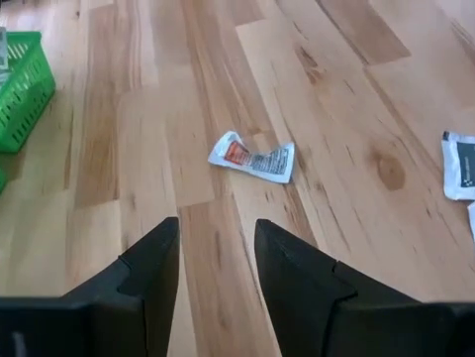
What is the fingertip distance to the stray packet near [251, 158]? ~5.8 in
